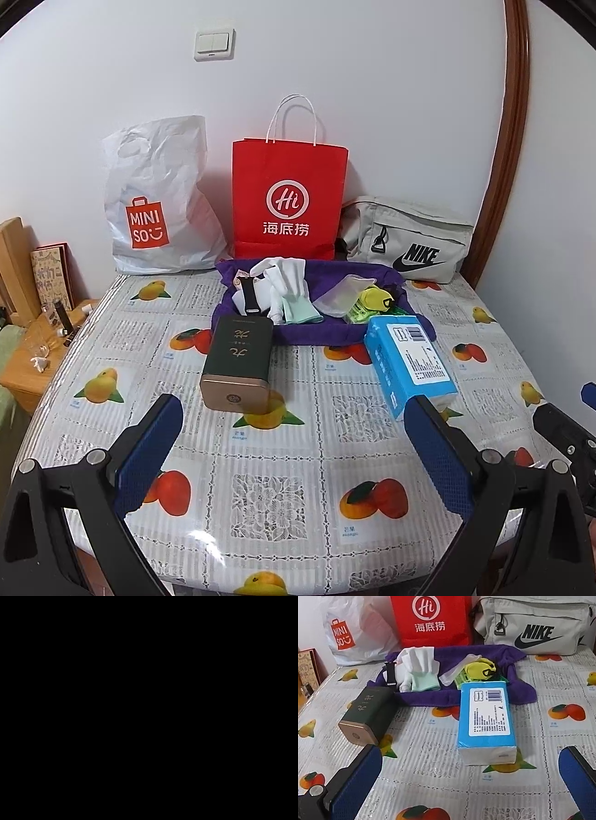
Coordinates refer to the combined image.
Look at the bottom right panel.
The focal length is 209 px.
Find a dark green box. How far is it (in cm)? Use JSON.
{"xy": [367, 715], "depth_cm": 35.8}
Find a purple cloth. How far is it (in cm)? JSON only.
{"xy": [433, 697], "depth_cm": 44.2}
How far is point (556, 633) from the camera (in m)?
0.56
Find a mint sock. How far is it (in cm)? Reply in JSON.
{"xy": [423, 683], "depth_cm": 49.9}
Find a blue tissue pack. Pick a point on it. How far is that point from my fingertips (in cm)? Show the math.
Where the fingertips would meet: pixel (472, 744), depth ~ 12.9 cm
Blue tissue pack: pixel (487, 720), depth ~ 33.6 cm
Ahead = object depth - fingertip depth = 33.6 - 12.9 = 20.7 cm
Right of the fingertips ~ 2.5 cm
Down from the fingertips ~ 1.9 cm
Straight-line distance = sqrt(ahead**2 + right**2 + down**2) = sqrt(20.7**2 + 2.5**2 + 1.9**2) = 20.9 cm
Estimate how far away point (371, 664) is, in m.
0.64
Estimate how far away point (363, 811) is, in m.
0.26
